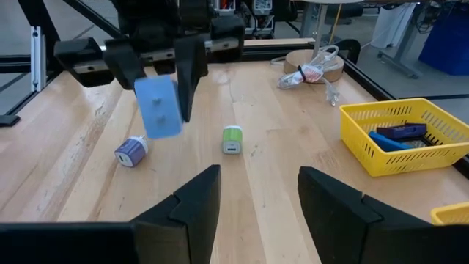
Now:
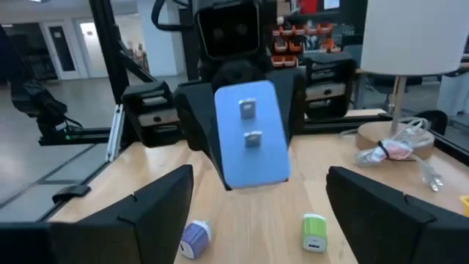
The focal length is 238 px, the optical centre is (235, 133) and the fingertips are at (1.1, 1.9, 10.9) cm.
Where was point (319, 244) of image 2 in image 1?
[236, 147]
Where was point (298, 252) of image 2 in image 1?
[220, 156]
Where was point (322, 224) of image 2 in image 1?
[239, 132]
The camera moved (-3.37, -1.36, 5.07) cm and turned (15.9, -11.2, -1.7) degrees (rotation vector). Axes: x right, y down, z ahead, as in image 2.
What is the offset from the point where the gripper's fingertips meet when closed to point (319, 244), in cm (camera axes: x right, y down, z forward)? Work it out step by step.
In image 1: (236, 147)
Lens distortion: small
Corrected for the turn = (236, 147) rotated by (-15.9, 11.2, 1.7) degrees = (283, 218)
Disparity in x = 283 - 319 = -36 px
Pixels from centre = 283 - 235 = 48 px
Depth = (focal length * move right - pixels from centre * move ahead) / disparity = (238 * (-3.37) - 48 * 5.07) / (-36) = (-802.06 - 243.36) / (-36) = -1045.42 / (-36) = 29.0 cm
Right of the camera: about 10.3 cm
Down from the camera: about 13.7 cm
Offset = (right, down, depth) - fingertips = (10.3, 13.7, 29.0) - (1.1, 1.9, 10.9) = (9.2, 11.8, 18.1) cm
Would closing now pinch that exact spot? no
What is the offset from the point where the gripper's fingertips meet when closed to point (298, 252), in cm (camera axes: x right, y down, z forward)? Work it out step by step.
In image 1: (220, 156)
Lens distortion: small
Corrected for the turn = (220, 156) rotated by (-15.9, 11.2, 1.7) degrees = (266, 227)
Disparity in x = 266 - 298 = -32 px
Pixels from centre = 266 - 235 = 31 px
Depth = (focal length * move right - pixels from centre * move ahead) / disparity = (238 * (-3.37) - 31 * 5.07) / (-32) = (-802.06 - 157.17) / (-32) = -959.23 / (-32) = 30.0 cm
Right of the camera: about 8.0 cm
Down from the camera: about 15.2 cm
Offset = (right, down, depth) - fingertips = (8.0, 15.2, 30.0) - (1.1, 1.9, 10.9) = (6.9, 13.3, 19.1) cm
Would closing now pinch that exact spot? no
